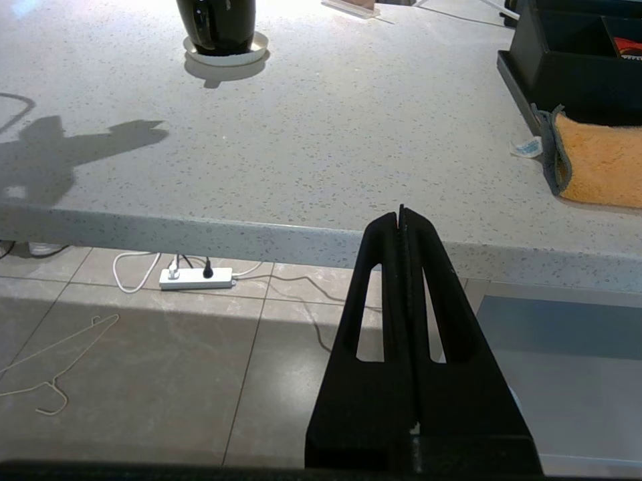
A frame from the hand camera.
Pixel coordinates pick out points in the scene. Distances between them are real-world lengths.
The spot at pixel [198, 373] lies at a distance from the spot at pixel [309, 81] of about 92.8 cm.
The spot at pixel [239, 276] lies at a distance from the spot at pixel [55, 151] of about 101.1 cm.
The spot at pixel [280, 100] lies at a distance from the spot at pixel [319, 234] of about 20.0 cm.
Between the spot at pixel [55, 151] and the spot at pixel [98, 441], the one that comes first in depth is the spot at pixel [55, 151].
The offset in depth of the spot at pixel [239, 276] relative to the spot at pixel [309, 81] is 89.3 cm.
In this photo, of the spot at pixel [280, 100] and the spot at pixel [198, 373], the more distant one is the spot at pixel [198, 373].
